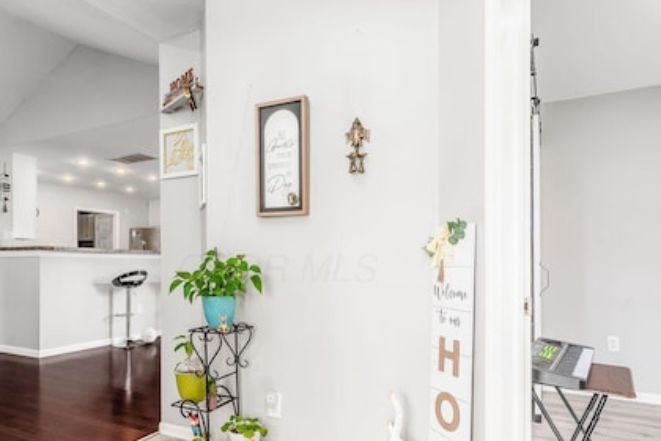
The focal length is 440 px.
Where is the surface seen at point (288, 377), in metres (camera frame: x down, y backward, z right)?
(0.76, -2.04, -0.21)

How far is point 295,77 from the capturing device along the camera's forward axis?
2.16 m

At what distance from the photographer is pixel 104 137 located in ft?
15.6

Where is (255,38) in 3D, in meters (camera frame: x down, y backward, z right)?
(-0.89, -2.27, -0.39)

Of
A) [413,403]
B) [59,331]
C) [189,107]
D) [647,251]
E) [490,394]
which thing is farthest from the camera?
[59,331]

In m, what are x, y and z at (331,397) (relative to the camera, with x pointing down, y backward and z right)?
(0.81, -1.93, 0.00)

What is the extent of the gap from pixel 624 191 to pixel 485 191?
2876 mm

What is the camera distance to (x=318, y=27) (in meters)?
2.13

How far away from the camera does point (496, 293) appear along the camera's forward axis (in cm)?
153

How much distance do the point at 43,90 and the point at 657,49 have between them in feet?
18.5

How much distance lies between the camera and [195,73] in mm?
2884

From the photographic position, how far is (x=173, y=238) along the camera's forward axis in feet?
9.24

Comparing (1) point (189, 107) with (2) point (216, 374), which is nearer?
(2) point (216, 374)

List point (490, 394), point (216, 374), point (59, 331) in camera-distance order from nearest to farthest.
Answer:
point (490, 394)
point (216, 374)
point (59, 331)

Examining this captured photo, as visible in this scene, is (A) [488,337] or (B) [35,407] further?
(B) [35,407]

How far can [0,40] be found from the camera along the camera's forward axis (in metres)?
4.19

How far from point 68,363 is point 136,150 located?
264 cm

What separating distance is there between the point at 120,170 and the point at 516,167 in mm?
6394

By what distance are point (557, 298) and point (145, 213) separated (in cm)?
823

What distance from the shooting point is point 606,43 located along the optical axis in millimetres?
3131

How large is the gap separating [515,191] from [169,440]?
95.5 inches

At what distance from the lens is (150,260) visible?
6031 mm
